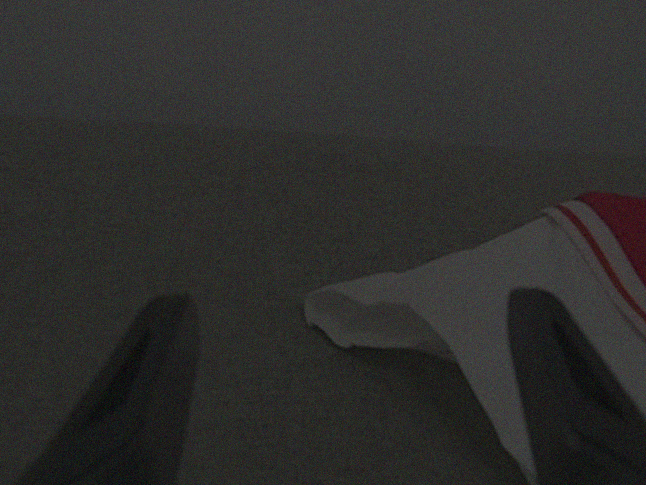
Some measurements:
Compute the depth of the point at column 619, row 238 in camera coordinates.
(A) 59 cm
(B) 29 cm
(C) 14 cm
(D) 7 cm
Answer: (B) 29 cm
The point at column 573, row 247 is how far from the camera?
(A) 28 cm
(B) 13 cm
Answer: (A) 28 cm
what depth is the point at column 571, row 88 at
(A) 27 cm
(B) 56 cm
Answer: (B) 56 cm
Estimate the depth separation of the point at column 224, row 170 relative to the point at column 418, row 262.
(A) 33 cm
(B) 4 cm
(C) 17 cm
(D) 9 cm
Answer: (B) 4 cm
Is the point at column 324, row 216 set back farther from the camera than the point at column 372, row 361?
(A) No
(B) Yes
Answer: (B) Yes
